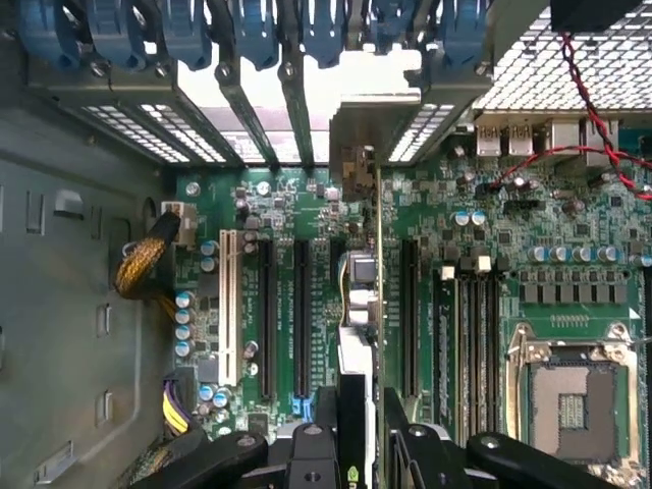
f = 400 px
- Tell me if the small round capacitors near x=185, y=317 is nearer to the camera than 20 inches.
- Yes
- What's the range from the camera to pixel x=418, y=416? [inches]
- Approx. 9.1 inches
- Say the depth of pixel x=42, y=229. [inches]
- Approx. 5.4 inches
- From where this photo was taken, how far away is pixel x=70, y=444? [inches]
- Approx. 6.0 inches
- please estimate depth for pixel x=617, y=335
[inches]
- Approx. 9.2 inches
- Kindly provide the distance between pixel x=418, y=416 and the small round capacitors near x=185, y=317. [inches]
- Approx. 5.7 inches
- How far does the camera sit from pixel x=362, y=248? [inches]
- Approx. 9.3 inches
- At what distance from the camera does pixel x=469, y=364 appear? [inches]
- Approx. 9.1 inches
